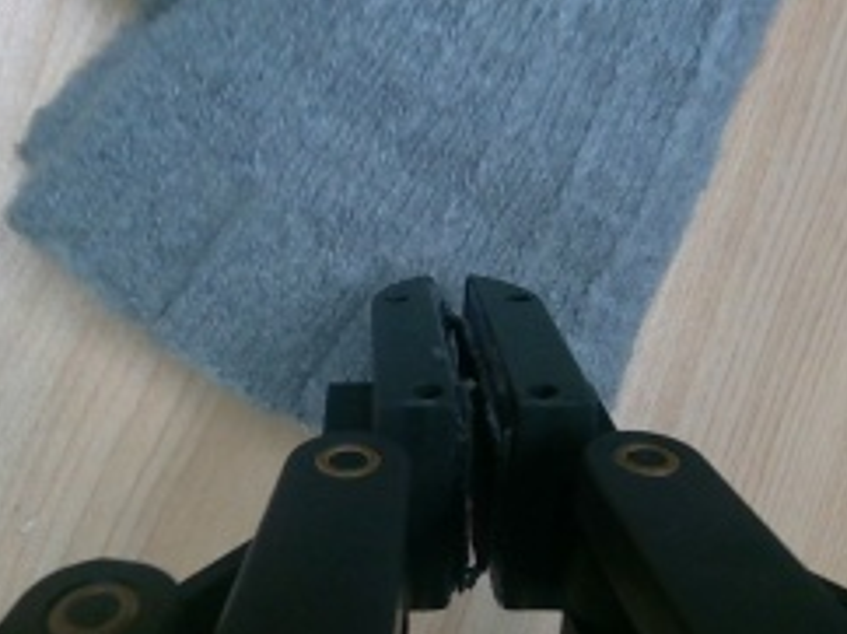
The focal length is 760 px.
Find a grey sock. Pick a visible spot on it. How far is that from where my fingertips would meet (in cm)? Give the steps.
Where the fingertips would meet: at (432, 324), depth ≈ 10.8 cm
Grey sock: at (390, 110), depth ≈ 12.1 cm
Ahead = object depth - fingertip depth = 12.1 - 10.8 = 1.3 cm
Right of the fingertips ≈ -0.6 cm
Down from the fingertips ≈ -3.5 cm
Straight-line distance = √(ahead² + right² + down²) = √(1.3² + (-0.6)² + (-3.5)²) = 3.8 cm
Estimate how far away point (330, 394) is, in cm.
9.3
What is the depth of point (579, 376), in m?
0.09
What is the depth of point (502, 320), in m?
0.10
